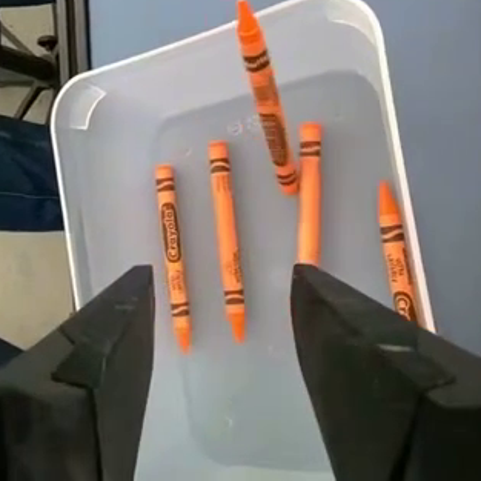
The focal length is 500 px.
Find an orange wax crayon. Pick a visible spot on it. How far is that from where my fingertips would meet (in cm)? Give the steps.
Where the fingertips would meet: at (228, 289), depth: about 10.9 cm
Orange wax crayon: at (229, 251), depth: about 22.9 cm
Ahead = object depth - fingertip depth = 22.9 - 10.9 = 12.0 cm
Right of the fingertips: about 1.2 cm
Down from the fingertips: about 0.3 cm
Total distance = sqrt(ahead^2 + right^2 + down^2) = sqrt(12.0^2 + 1.2^2 + 0.3^2) = 12.1 cm
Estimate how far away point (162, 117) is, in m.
0.244
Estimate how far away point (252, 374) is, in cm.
23.3
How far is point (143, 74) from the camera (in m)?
0.197
